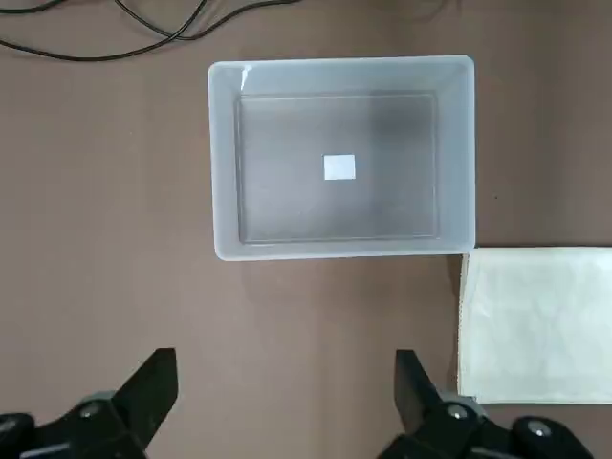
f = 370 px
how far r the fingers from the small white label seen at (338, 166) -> 43.0 cm
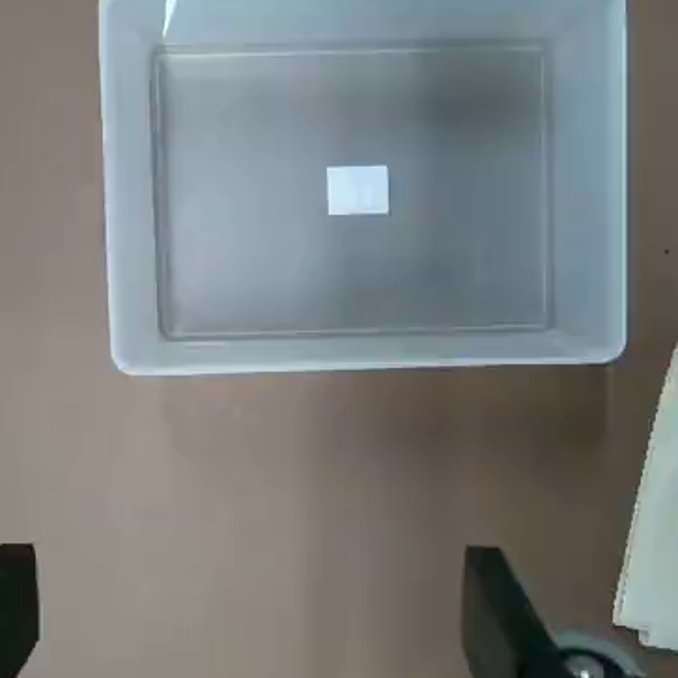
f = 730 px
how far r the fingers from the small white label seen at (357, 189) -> 42.5 cm
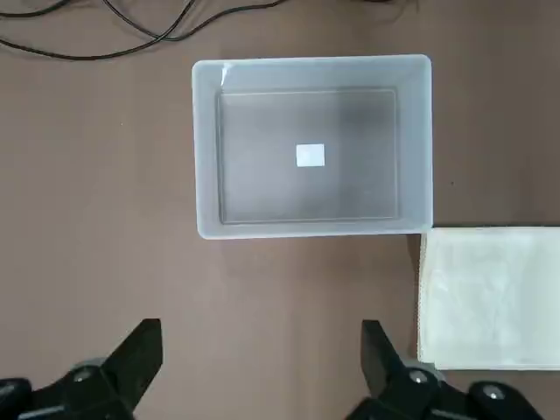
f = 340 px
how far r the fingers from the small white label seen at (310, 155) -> 43.6 cm
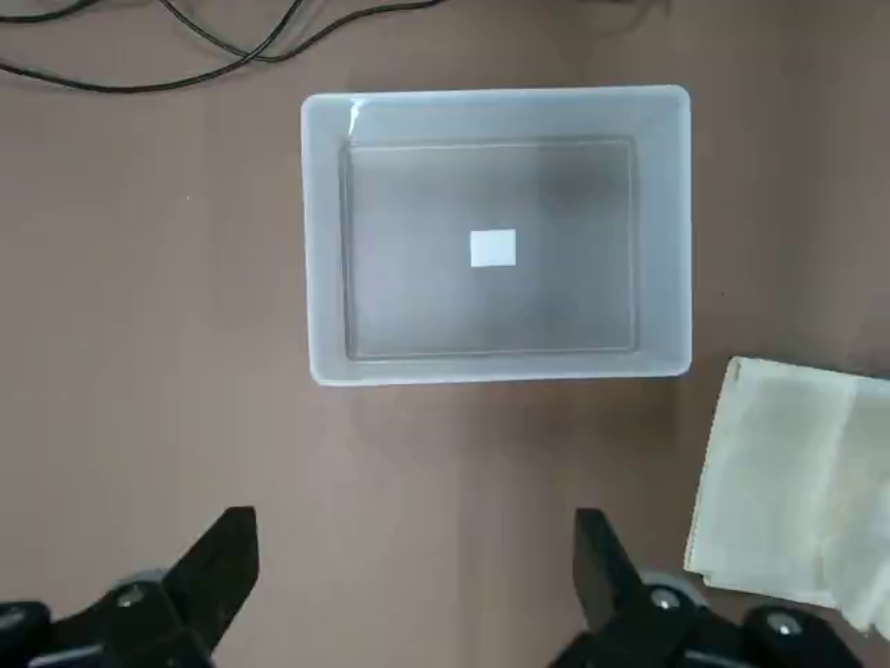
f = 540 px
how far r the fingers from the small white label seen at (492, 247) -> 42.6 cm
